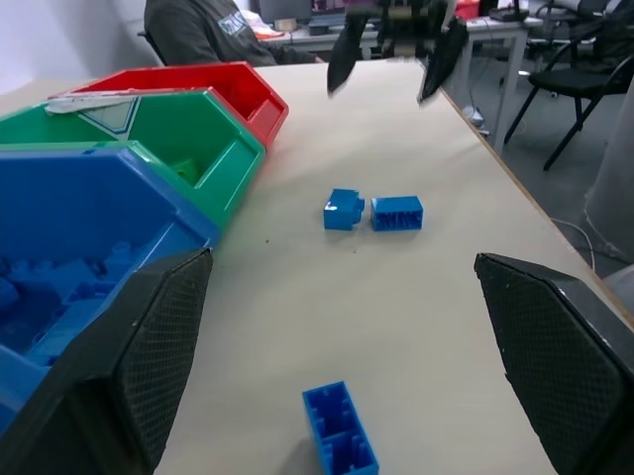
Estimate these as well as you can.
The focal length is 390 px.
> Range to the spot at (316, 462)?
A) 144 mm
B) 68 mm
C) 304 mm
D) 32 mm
A)
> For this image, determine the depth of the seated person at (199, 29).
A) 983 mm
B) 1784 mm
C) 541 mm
A)
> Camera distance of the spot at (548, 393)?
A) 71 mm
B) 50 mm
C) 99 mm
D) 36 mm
A)
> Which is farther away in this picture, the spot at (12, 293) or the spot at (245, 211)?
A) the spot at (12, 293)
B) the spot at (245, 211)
B)
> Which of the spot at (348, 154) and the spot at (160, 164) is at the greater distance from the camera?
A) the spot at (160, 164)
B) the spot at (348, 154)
B)
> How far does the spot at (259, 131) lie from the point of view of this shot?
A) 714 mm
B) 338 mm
B)
